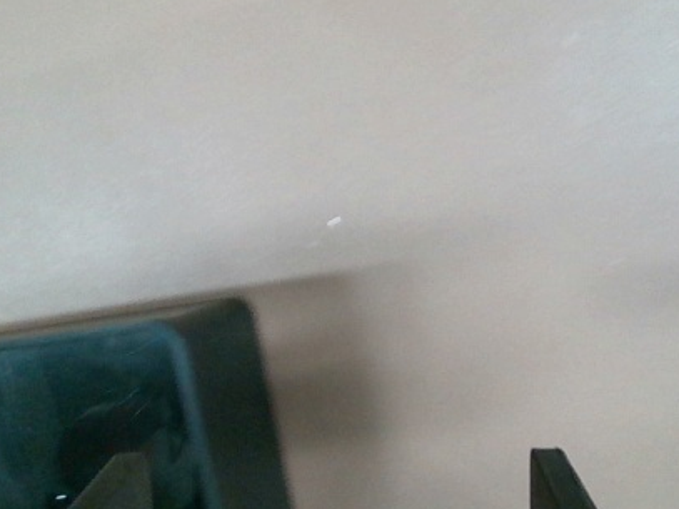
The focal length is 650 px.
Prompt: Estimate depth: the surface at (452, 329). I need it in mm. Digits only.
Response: 350

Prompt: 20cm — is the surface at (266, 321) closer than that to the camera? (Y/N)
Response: N

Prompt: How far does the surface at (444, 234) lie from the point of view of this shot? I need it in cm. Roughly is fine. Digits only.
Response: 34

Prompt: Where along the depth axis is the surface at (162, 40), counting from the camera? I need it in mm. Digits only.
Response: 364

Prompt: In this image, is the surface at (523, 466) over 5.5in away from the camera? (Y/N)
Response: Y

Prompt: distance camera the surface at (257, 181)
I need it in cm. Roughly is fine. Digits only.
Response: 37

